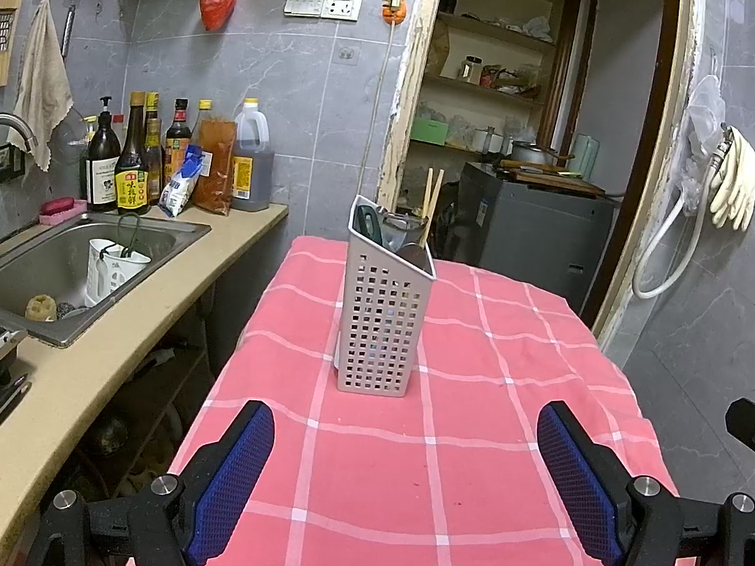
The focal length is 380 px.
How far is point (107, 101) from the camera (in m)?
0.559
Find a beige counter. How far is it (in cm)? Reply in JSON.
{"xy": [106, 343], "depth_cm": 32.3}
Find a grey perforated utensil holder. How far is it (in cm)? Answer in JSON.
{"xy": [385, 312], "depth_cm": 32.6}
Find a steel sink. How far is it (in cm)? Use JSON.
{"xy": [79, 256], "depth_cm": 58.1}
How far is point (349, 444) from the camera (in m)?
0.306
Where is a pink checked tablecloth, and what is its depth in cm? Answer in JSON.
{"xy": [462, 476], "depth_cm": 30.1}
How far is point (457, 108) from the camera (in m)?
1.959
